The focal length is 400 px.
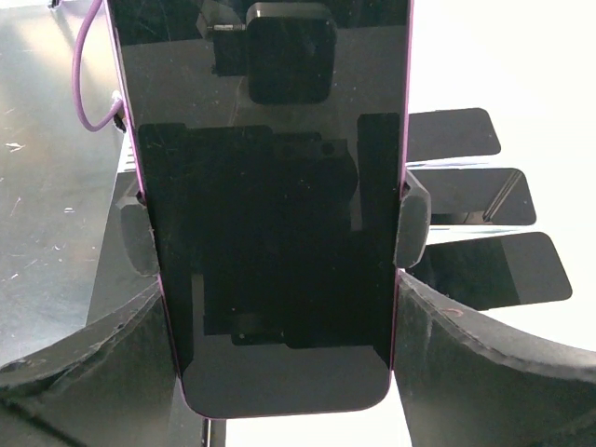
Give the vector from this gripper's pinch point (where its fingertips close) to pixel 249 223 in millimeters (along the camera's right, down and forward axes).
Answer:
(-8, -19, -33)

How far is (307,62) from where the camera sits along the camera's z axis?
0.102 metres

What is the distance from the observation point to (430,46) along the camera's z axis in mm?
545

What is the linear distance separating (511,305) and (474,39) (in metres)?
0.367

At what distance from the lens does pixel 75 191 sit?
47.1 cm

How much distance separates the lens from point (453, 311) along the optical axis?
101 millimetres

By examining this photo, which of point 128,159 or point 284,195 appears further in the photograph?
point 128,159

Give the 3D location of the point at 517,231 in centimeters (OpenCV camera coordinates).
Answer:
(22.2, 0.8, 41.2)

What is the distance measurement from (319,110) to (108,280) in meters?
0.379

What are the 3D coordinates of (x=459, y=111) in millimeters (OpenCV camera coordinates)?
(192, -133, 483)

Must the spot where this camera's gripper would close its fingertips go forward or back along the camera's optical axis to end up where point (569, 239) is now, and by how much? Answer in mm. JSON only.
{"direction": "forward", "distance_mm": 259}

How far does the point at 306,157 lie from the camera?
11.0cm

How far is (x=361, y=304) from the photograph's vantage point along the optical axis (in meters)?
0.126

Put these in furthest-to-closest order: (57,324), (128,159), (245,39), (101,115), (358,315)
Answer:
(101,115) → (128,159) → (57,324) → (358,315) → (245,39)

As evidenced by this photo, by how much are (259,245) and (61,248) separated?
0.406 m

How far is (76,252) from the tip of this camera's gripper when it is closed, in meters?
0.370

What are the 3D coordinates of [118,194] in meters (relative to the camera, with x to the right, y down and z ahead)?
(-0.210, -0.034, 0.462)

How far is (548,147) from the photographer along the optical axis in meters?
0.460

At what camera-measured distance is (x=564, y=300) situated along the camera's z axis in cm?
38.1

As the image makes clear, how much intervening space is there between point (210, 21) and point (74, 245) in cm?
41.5

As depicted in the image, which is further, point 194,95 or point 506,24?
point 506,24

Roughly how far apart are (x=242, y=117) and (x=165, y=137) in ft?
0.070

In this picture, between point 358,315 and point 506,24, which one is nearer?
point 358,315

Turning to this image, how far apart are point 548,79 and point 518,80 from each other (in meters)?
0.036

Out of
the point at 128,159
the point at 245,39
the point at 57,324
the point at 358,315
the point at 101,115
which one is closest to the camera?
the point at 245,39

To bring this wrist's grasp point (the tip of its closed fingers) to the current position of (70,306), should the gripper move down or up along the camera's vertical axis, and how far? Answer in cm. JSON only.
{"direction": "down", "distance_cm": 6.7}

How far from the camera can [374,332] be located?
0.130 metres
